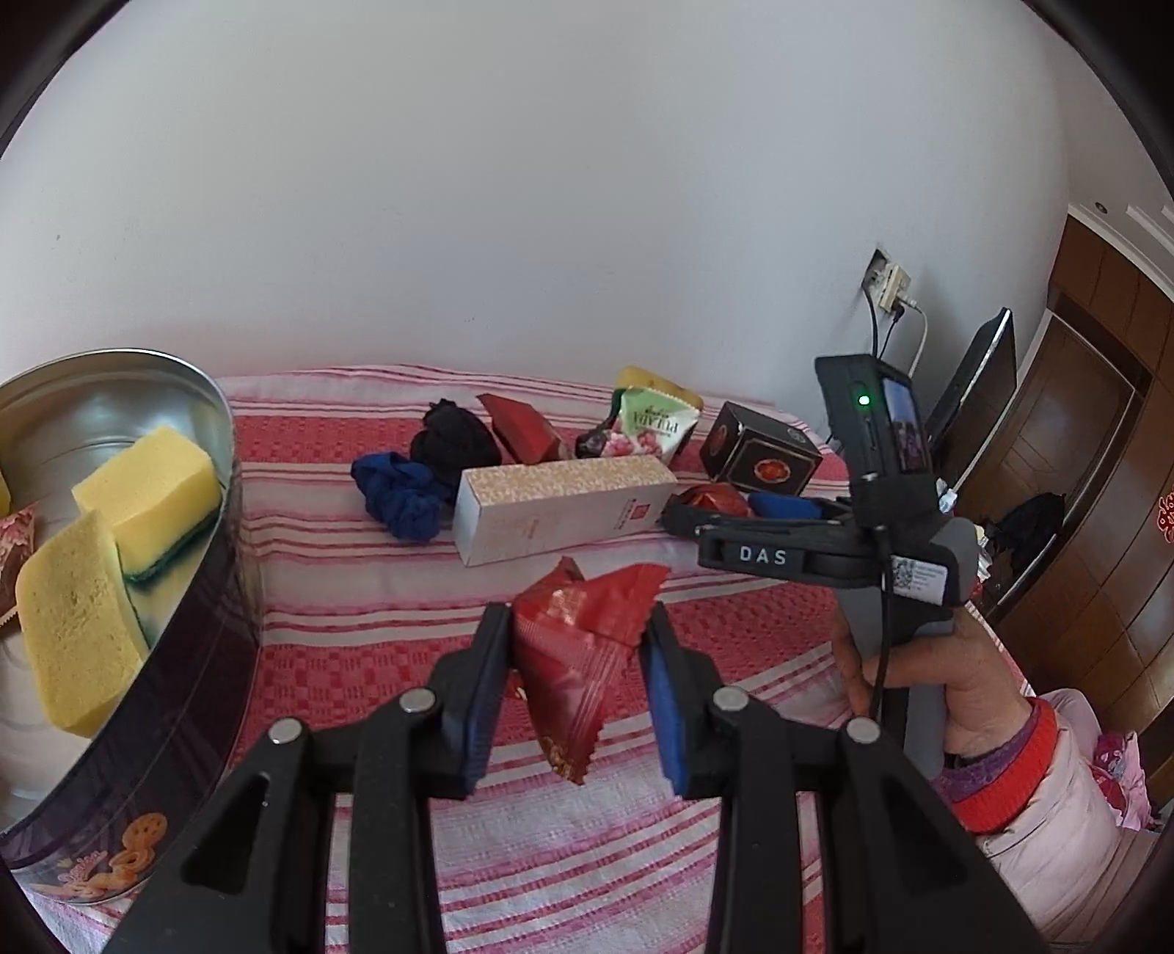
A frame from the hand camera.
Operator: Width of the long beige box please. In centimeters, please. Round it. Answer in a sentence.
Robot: I'd estimate 5 cm.
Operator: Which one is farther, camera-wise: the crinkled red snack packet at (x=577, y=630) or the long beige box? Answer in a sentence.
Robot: I'd go with the long beige box.
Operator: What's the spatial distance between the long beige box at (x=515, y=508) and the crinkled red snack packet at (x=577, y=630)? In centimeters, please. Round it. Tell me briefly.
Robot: Best guess: 10 cm.
